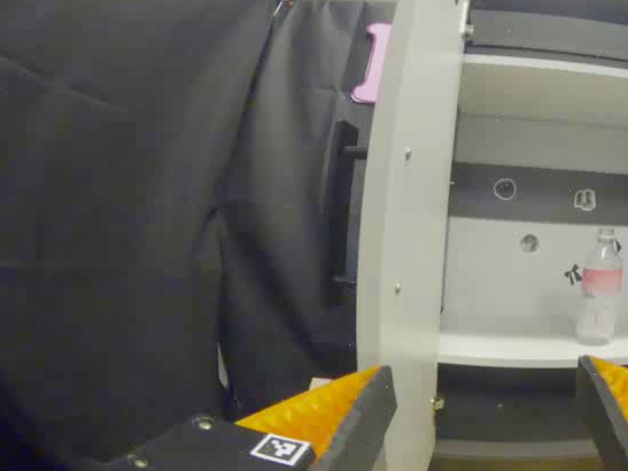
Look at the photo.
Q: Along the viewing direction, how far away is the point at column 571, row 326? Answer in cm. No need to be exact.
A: 55 centimetres
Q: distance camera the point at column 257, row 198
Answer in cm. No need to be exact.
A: 113 centimetres
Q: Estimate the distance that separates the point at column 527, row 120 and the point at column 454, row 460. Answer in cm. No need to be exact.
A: 80 centimetres
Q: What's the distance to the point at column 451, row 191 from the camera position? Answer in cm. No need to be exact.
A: 72 centimetres
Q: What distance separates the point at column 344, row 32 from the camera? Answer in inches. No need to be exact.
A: 39 inches
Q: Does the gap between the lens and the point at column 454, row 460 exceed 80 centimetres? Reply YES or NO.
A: NO
